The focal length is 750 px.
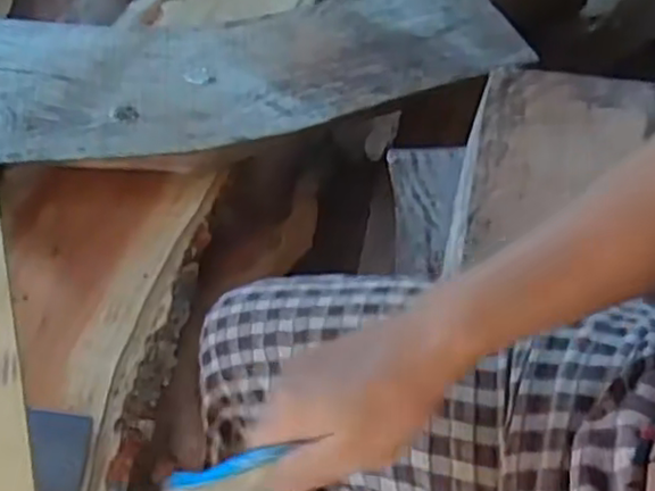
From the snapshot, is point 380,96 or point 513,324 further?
point 380,96

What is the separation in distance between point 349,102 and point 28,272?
1.437ft

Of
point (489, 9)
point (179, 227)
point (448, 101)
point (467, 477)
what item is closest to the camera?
point (467, 477)

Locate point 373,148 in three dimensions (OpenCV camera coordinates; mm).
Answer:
(66, -144, 1112)

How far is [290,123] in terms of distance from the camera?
0.916m

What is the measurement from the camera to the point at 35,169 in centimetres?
92.4

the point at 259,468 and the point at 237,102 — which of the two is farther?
the point at 237,102

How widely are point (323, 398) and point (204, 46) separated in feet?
2.447

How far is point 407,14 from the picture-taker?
1.050 meters

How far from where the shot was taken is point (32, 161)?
0.882 metres

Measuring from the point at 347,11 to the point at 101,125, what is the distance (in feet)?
1.248

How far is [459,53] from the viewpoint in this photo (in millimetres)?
1013

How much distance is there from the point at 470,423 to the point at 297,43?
2.203ft

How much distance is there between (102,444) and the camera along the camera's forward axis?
29.50 inches

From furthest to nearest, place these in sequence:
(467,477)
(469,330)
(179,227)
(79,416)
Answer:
(179,227) → (79,416) → (467,477) → (469,330)

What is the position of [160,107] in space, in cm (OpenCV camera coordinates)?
(-21.0, -17.4, 92.4)

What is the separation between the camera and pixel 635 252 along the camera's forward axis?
1.188ft

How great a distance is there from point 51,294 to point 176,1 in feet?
1.784

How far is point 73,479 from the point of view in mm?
727

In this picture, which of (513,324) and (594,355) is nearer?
(513,324)

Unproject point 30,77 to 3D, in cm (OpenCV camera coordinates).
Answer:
(-39.1, -22.1, 94.8)

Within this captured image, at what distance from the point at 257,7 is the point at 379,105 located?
0.974 feet

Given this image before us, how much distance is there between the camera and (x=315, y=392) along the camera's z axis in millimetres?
379
